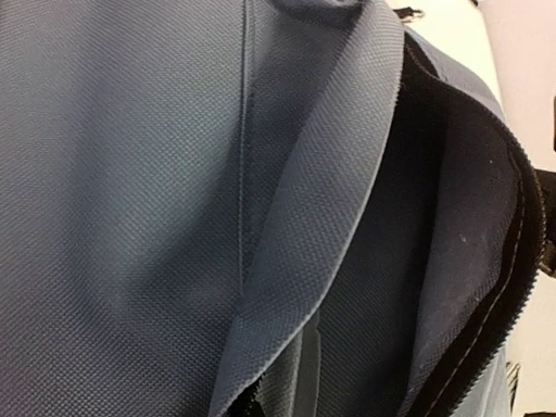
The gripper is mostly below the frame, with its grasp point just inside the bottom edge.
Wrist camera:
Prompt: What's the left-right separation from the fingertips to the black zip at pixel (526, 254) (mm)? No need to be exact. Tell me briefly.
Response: Roughly 92 millimetres right for the black zip at pixel (526, 254).

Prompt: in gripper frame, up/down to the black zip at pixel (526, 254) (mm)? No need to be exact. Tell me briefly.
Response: Target offset 38 millimetres up.

